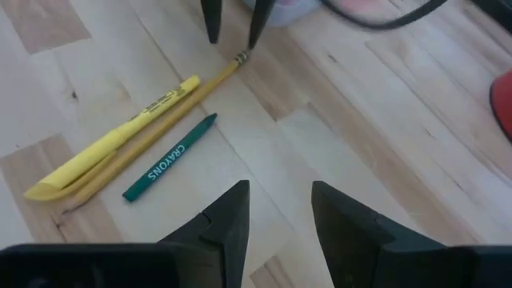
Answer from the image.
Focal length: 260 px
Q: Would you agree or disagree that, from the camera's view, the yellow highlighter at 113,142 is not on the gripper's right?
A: agree
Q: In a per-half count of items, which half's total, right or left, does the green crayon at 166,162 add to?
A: left
